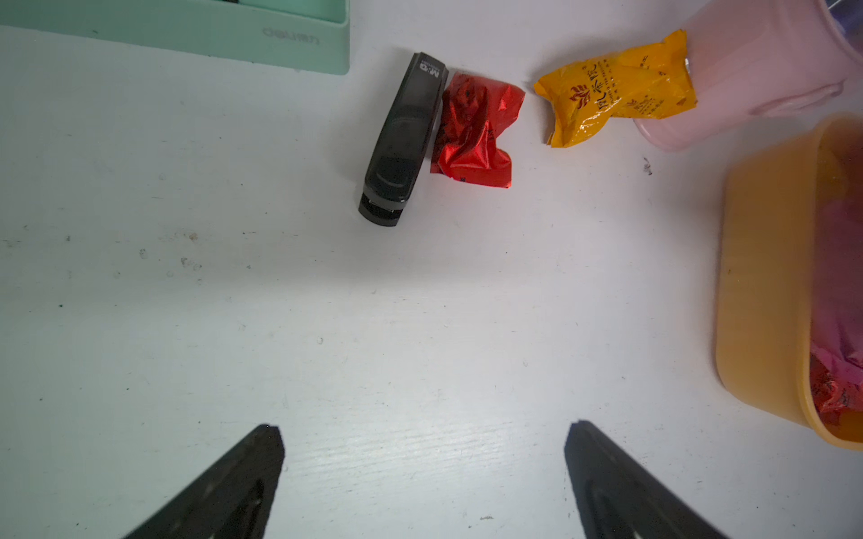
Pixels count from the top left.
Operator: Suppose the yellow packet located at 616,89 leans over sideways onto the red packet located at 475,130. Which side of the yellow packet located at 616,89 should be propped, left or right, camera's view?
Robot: Left
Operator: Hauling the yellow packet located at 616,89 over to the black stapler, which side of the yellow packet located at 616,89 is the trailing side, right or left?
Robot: Right
